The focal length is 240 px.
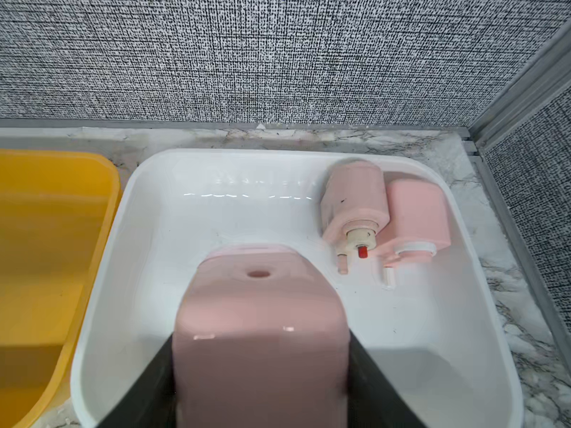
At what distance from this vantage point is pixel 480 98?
41.8 centimetres

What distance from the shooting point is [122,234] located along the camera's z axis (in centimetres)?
22.2

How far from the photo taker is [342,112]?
414 mm

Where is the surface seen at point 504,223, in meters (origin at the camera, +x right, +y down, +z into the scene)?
(0.330, 0.013, 0.408)

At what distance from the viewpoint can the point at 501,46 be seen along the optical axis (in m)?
0.35

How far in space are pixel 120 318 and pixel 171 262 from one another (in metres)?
0.08

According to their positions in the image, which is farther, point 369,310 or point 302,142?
point 302,142

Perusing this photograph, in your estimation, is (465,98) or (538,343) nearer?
(538,343)

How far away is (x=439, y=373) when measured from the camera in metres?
0.28

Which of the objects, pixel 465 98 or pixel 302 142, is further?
pixel 465 98

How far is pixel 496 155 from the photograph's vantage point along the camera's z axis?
17.93 inches

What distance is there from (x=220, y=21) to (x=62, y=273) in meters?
0.35

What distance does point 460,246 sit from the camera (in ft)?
0.89

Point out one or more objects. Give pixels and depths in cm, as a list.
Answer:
- held sharpener [258,333]: 7.1 cm
- white box [104,297]: 19.7 cm

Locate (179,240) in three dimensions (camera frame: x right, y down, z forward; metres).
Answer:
(-0.139, 0.032, 0.297)

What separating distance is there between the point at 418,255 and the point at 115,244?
293 millimetres

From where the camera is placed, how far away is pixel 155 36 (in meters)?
0.29

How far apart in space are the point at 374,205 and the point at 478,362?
16.4cm
